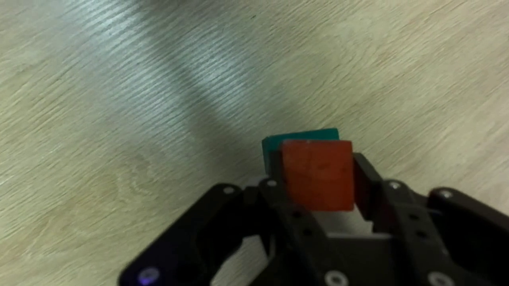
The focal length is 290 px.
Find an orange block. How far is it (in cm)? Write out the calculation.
Location: (317, 159)
Edge pixels: (317, 140), (317, 210)
Apparent size = 210 - 140 = 70 px
Real size ≈ 3.7 cm
Distance from the camera = focal length · real size / apparent size = 290 · 3.7 / 70 = 15.3 cm
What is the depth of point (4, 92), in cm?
24.2
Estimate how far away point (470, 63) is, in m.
0.273
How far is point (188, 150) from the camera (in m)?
0.250
